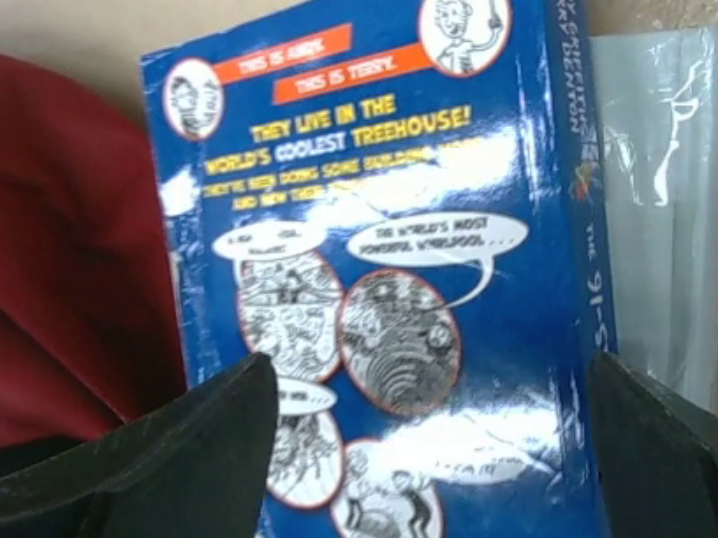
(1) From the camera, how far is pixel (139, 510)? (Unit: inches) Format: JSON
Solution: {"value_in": 3.3}
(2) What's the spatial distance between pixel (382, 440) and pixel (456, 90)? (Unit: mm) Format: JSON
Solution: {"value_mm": 93}
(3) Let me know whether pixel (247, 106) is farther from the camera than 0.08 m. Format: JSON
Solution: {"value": true}
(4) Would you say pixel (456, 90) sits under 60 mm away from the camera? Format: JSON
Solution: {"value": false}
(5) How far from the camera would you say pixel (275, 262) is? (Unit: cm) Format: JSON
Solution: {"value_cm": 19.9}
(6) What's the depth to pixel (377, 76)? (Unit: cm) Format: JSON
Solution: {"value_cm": 16.9}
